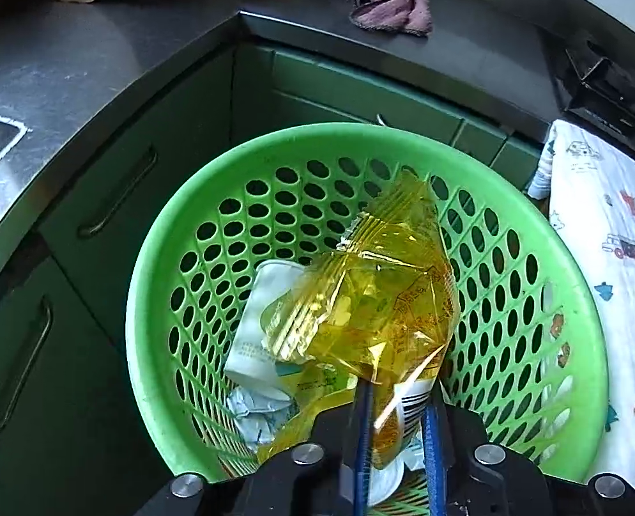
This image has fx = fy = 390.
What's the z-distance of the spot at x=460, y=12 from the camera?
About 572 mm.
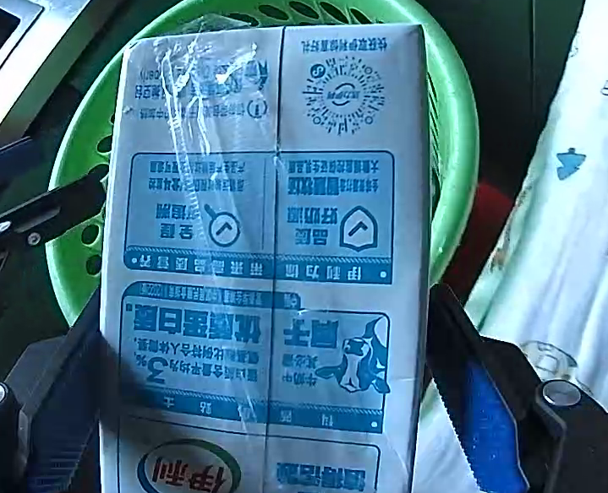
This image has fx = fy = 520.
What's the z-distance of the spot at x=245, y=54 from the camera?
About 93 mm.
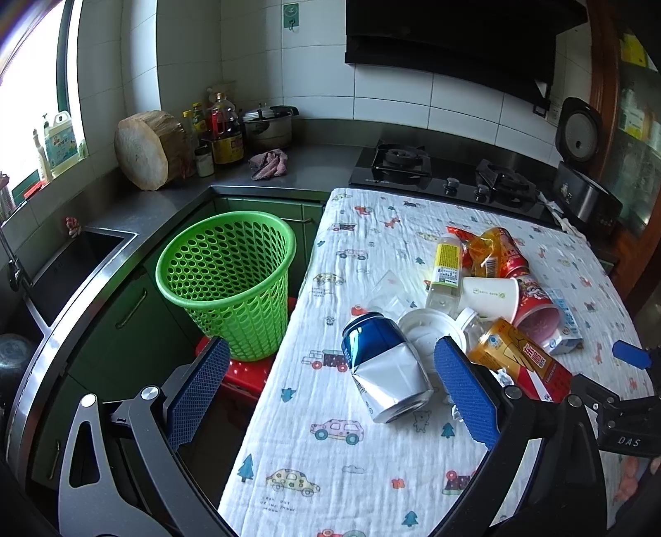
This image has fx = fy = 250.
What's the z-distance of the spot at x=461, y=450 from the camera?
About 193 mm.
